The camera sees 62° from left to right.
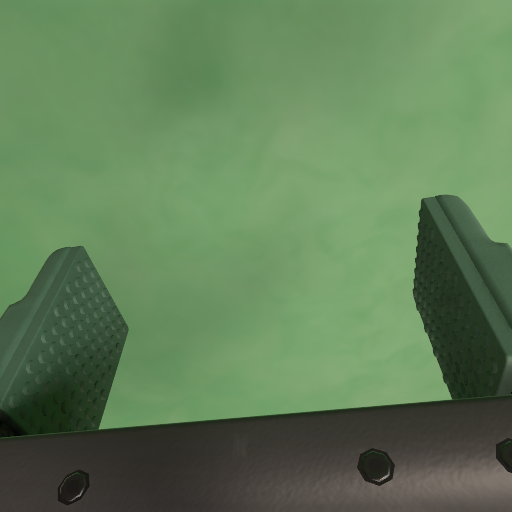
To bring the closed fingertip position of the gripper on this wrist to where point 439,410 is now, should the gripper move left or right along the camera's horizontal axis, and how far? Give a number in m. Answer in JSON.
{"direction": "right", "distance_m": 0.026}

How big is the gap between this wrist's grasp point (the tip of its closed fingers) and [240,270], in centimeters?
13.1

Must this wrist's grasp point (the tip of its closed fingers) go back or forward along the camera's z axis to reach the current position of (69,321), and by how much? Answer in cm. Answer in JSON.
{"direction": "back", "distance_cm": 2.0}

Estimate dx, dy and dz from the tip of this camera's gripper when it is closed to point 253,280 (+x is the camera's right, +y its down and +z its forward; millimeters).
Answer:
(-1, 11, 137)

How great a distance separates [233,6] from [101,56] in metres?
0.06

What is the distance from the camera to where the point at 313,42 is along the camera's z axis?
0.18 m

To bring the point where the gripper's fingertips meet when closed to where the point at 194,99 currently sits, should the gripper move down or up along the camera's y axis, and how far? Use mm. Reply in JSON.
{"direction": "up", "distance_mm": 75}

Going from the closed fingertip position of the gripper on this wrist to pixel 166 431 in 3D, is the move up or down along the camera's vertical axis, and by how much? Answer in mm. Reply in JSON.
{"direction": "down", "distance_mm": 23}

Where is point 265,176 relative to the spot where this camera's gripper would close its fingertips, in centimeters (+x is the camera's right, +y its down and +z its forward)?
(0.5, -4.6, 8.9)

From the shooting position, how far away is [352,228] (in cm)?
24.4

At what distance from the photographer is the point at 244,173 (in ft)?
0.72

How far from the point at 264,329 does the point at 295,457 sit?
0.787 feet

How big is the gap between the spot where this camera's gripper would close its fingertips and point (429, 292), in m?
0.05

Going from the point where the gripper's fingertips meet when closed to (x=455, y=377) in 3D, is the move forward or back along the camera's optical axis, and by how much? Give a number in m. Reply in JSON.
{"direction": "back", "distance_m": 0.029}

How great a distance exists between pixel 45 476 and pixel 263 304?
8.70 inches

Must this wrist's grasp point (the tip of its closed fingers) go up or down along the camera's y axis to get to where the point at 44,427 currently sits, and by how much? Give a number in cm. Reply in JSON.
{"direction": "down", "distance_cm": 3.4}

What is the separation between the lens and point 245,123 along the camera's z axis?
0.20m

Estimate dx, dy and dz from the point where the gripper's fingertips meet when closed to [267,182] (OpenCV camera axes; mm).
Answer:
(6, -43, 91)

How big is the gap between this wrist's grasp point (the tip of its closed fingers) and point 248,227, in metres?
0.11

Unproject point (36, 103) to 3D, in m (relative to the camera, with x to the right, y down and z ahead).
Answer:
(-0.098, -0.068, 0.192)
